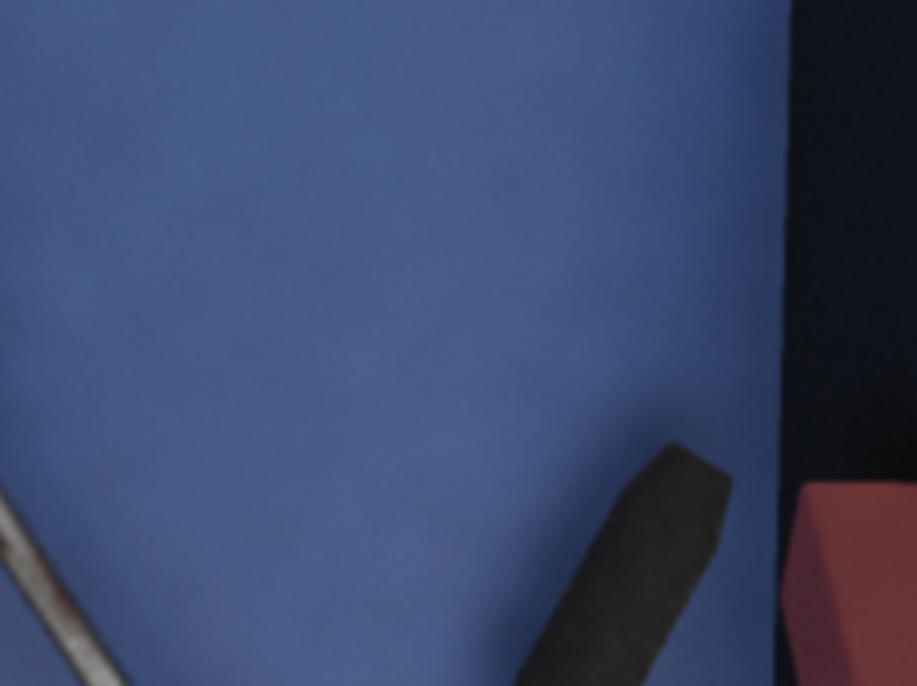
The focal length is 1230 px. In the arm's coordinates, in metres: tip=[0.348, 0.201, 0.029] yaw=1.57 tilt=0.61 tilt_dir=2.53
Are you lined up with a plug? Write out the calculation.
Plug: pixel (607, 628)
Spot straight below the gripper: (306, 440)
Gap right in the picture ≈ 0.028 m
Gap up in the picture ≈ -0.019 m
Picture right, in the arm's axes = (cos(yaw), sin(yaw)) = (cos(1.57), sin(1.57)) = (0.001, 1.000)
Picture up, in the arm's axes = (-sin(yaw), cos(yaw)) = (-1.000, 0.001)
Move = gap right × picture right + gap up × picture up = 0.028 × (0.001, 1.000) + (-0.019) × (-1.000, 0.001) = (0.019, 0.028) m
Goal = tip + move = (0.348, 0.201) + (0.019, 0.028) = (0.367, 0.229) m
Length of the move = √(0.019² + 0.028²) = 0.034 m
Lined up (within 0.02 m)? 0.034 ≥ 0.02, so no
